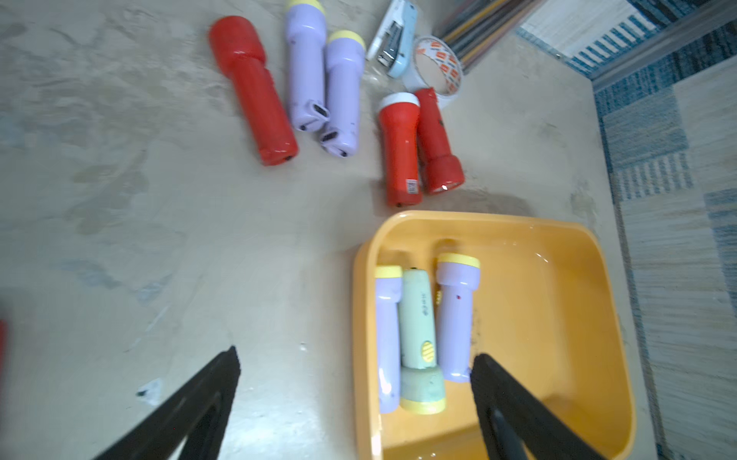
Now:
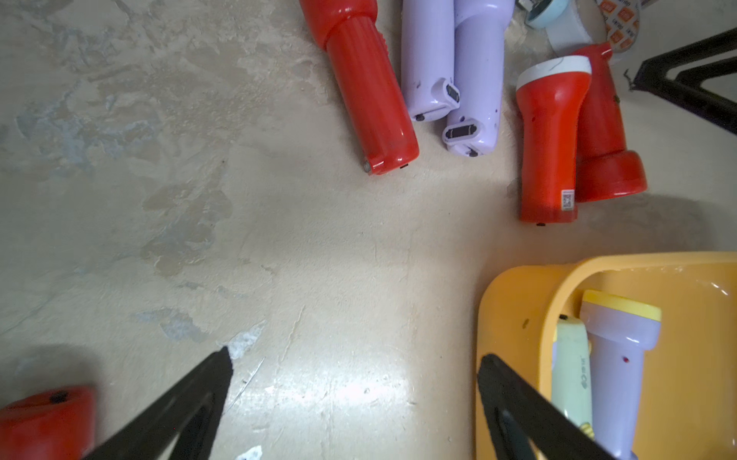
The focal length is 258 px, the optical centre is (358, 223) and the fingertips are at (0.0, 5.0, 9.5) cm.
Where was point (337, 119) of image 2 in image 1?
[241, 126]
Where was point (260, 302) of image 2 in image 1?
[168, 258]
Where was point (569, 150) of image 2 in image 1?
[409, 153]
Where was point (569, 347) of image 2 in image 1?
[413, 286]
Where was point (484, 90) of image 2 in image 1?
[345, 110]
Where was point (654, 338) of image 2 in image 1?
[477, 280]
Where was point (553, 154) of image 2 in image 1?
[400, 156]
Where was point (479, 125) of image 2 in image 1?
[340, 131]
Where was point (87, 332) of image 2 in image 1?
[7, 277]
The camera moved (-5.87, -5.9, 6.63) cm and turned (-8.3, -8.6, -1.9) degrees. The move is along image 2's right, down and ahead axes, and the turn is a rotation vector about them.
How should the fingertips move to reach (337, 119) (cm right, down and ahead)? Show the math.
In image 1: (241, 126)
Lens distortion: small
Without the rotation = (241, 126) rotated by (8.3, 8.6, 1.9) degrees = (283, 84)
Parallax in x = 283 − 337 = -54 px
Pixels from centre = 283 − 358 = -75 px
Depth = (focal length × move right − pixels from centre × move ahead) ÷ parallax = (258 × (-5.87) − (-75) × 6.63) ÷ (-54) = (-1514.46 − (-497.25)) ÷ (-54) = -1017.21 ÷ (-54) = 18.8 cm
Right of the camera ≈ -1.5 cm
Down from the camera ≈ -7.1 cm
From the fingertips = (right, down, depth) − fingertips = (-1.5, -7.1, 18.8) − (0.0, 5.0, 9.5) = (-1.5, -12.1, 9.3) cm
Would the fingertips close on that exact spot? no
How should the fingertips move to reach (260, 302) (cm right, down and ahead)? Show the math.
In image 1: (168, 258)
Lens distortion: small
Without the rotation = (168, 258) rotated by (8.3, 8.6, 1.9) degrees = (223, 214)
Parallax in y = 214 − 302 = -88 px
Pixels from centre = 214 − 223 = -9 px
Depth = (focal length × move down − pixels from centre × move ahead) ÷ parallax = (258 × (-5.9) − (-9) × 6.63) ÷ (-88) = (-1522.2 − (-59.67)) ÷ (-88) = -1462.53 ÷ (-88) = 16.6 cm
Right of the camera ≈ -6.3 cm
Down from the camera ≈ 4.8 cm
From the fingertips = (right, down, depth) − fingertips = (-6.3, 4.8, 16.6) − (0.0, 5.0, 9.5) = (-6.3, -0.2, 7.1) cm
Would the fingertips close on that exact spot? no
